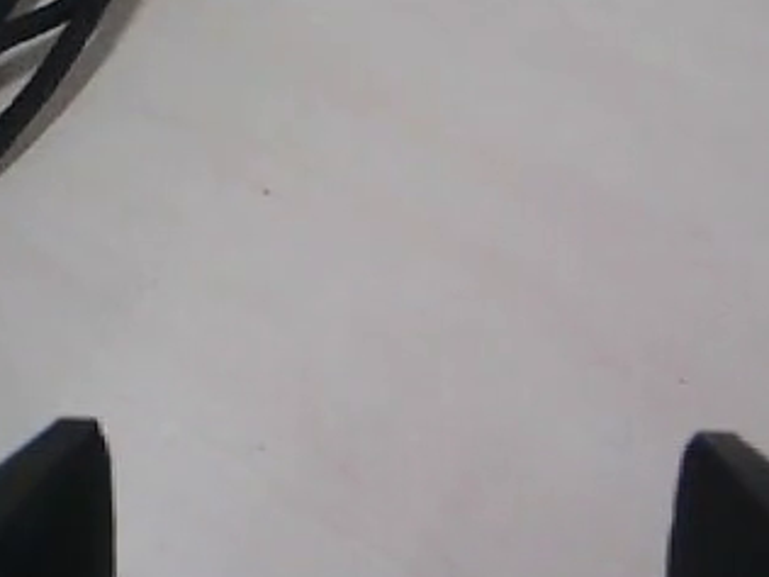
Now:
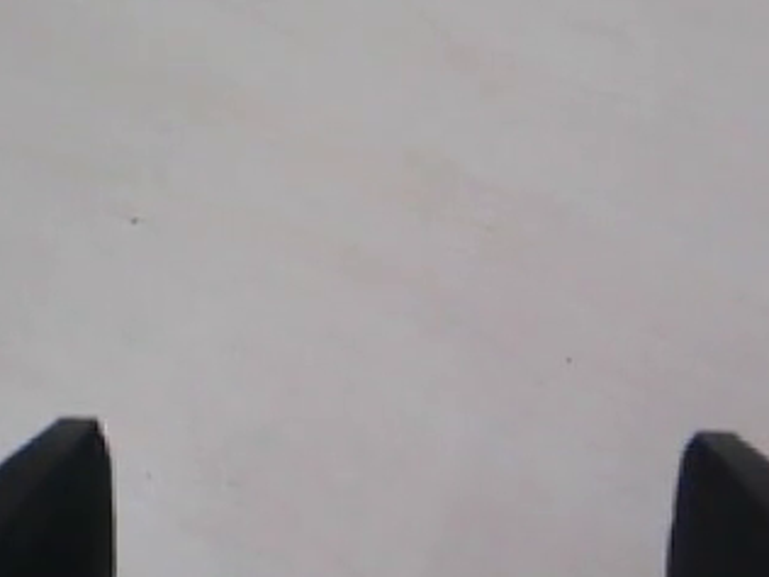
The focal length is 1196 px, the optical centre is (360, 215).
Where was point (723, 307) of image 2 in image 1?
out of view
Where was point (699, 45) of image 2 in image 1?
out of view
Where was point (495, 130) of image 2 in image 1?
[618, 147]
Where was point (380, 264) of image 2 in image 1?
[496, 267]
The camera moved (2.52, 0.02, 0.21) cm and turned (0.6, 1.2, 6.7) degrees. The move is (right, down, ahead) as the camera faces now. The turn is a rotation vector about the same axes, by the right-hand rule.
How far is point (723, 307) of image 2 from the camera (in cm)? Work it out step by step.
Same point in image 1: out of view, so can't triangulate
Depth ≈ 31.4 cm
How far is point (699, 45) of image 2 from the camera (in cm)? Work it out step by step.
Same point in image 1: out of view, so can't triangulate
Depth ≈ 35.8 cm
